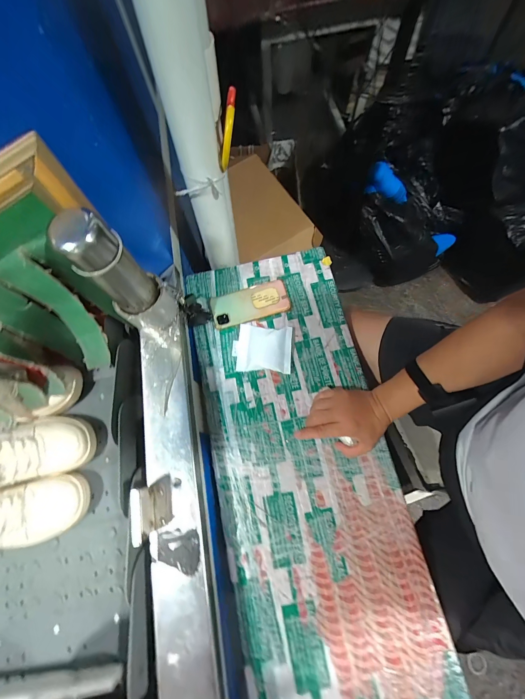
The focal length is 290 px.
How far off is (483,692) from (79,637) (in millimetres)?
1307

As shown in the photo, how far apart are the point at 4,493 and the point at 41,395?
0.149m

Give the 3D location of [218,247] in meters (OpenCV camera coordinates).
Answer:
(-0.092, -0.215, 0.616)

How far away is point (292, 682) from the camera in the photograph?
438 millimetres

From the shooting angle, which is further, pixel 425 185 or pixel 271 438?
pixel 425 185

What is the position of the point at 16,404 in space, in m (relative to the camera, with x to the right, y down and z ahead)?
(-0.410, 0.092, 0.487)

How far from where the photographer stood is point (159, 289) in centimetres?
48.7

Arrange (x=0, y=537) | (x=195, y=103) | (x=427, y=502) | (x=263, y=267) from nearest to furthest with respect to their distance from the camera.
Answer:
(x=195, y=103), (x=0, y=537), (x=263, y=267), (x=427, y=502)

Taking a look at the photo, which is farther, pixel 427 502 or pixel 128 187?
pixel 427 502

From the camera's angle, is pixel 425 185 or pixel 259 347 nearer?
pixel 259 347

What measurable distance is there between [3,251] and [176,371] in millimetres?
278

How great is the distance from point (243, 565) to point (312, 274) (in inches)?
22.23

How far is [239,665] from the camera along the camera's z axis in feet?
1.448

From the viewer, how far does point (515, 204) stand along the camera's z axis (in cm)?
115.5

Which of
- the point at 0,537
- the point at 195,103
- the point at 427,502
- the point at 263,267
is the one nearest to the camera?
the point at 195,103

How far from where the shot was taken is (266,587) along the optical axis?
1.559 ft

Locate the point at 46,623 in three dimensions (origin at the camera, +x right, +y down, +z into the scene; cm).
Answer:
(-34.2, 43.4, 46.4)

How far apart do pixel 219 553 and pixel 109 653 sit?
20.2 cm

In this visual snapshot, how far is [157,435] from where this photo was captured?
0.487 metres

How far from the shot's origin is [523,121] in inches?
38.59

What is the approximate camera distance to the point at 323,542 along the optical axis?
491 millimetres

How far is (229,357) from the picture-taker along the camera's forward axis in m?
0.592

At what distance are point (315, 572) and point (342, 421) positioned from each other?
0.249m
